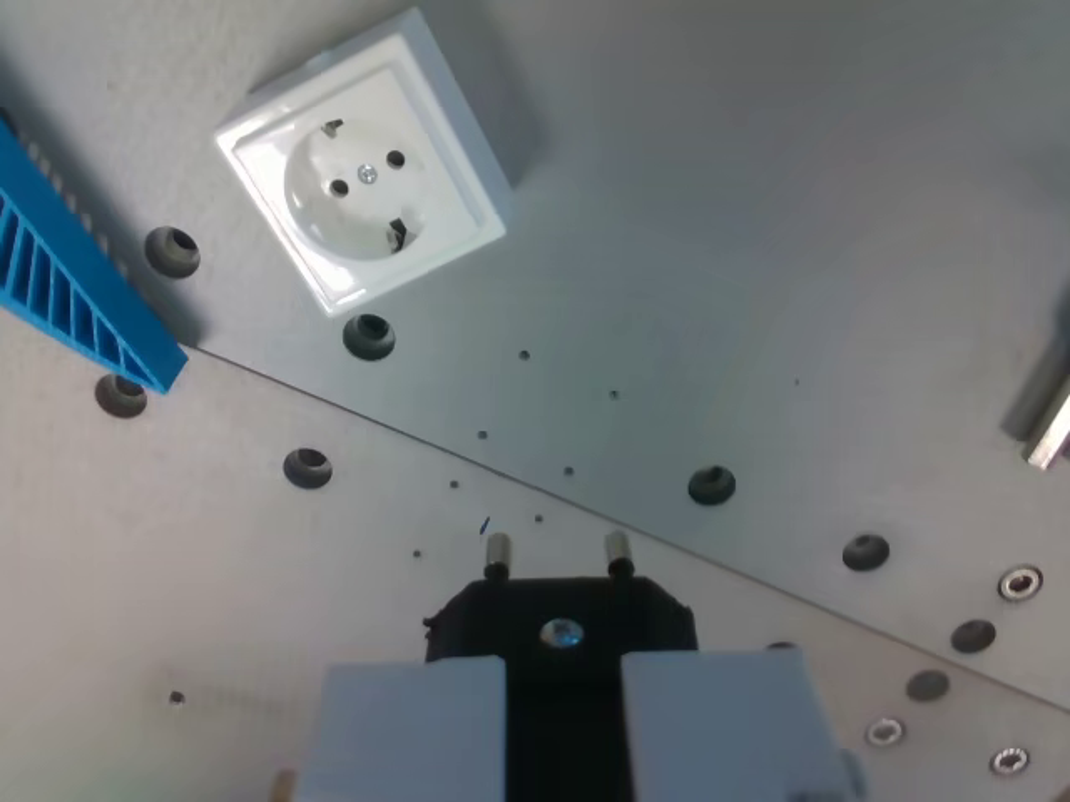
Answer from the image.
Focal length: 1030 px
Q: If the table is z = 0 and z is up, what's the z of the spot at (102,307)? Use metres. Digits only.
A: 0.030
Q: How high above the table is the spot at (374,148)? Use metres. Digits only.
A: 0.034
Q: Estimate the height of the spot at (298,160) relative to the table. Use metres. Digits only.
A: 0.047
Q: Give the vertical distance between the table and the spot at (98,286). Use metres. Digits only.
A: 0.023
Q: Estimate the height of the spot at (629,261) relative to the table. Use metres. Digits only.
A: 0.000
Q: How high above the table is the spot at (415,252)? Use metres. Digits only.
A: 0.051
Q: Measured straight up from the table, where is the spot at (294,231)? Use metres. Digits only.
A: 0.050
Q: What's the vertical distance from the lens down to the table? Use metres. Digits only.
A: 0.329
